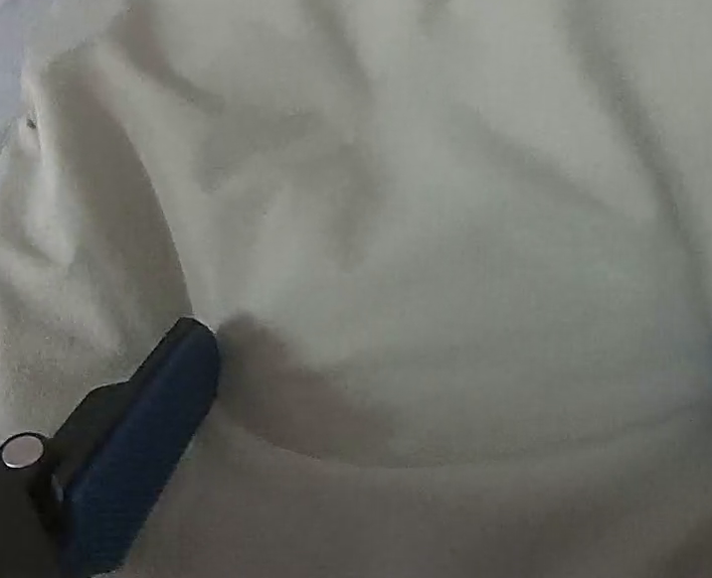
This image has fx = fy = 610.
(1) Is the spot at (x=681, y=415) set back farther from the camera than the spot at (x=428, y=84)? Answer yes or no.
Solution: no
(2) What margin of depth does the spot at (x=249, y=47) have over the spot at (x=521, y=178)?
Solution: 0.031 metres
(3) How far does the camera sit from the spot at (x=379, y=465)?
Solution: 0.107 metres
